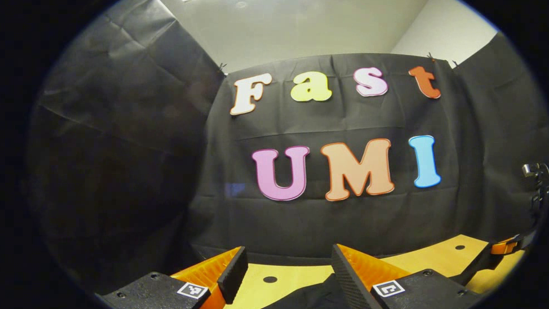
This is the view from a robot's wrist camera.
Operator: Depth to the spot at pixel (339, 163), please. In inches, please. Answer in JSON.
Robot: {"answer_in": 30.4}
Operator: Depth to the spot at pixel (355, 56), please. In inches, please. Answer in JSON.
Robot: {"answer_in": 33.9}
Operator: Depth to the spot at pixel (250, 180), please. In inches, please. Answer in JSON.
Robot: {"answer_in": 36.0}
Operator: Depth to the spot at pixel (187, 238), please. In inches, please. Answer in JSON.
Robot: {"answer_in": 31.8}
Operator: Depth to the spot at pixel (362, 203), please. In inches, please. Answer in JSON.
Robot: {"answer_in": 27.2}
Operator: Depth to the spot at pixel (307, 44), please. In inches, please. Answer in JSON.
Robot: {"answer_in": 71.5}
